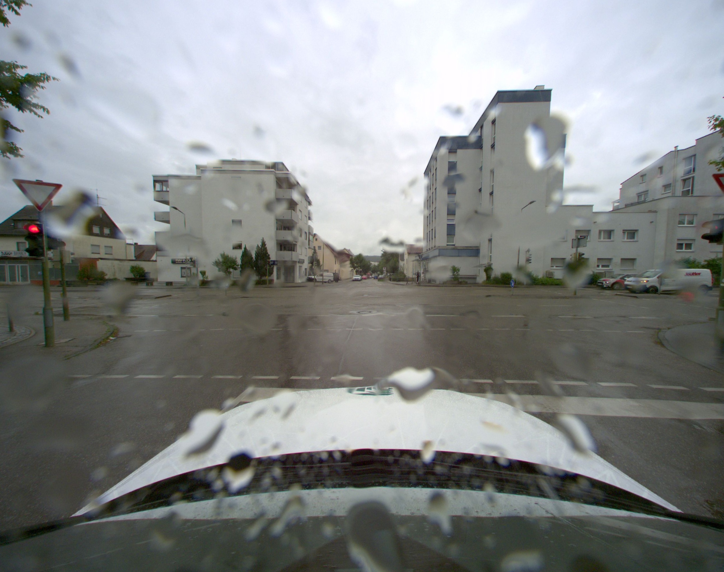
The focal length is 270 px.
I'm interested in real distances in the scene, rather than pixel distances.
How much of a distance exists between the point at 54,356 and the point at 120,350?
121 centimetres

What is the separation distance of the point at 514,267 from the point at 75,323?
35.8m

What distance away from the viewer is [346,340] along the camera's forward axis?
7572 millimetres

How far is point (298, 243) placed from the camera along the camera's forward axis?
4080 centimetres

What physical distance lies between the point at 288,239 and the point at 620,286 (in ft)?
117

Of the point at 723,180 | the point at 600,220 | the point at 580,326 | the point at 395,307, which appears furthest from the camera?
the point at 600,220

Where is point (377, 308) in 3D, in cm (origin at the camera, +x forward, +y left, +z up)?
(1466, -58, -129)

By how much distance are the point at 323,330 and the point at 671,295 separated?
80.0 feet

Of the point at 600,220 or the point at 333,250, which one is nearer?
the point at 600,220

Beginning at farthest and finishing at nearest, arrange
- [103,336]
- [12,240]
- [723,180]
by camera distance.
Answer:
[12,240] > [103,336] > [723,180]

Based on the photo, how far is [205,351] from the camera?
6516 mm

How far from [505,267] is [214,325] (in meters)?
30.9

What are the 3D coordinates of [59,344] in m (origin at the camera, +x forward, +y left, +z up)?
(7.20, 8.18, -1.59)

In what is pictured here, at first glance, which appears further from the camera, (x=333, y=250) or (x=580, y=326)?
(x=333, y=250)

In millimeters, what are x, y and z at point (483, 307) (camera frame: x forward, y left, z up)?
(14751, -6354, -1253)

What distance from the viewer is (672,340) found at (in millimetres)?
7085

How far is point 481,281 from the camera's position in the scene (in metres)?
35.7

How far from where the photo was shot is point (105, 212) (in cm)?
763

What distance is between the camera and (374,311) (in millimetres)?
13855

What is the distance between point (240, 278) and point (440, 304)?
28.8m

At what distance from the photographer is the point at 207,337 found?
8.19 metres

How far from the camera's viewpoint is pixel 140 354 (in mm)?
6207

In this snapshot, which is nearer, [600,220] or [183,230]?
[600,220]
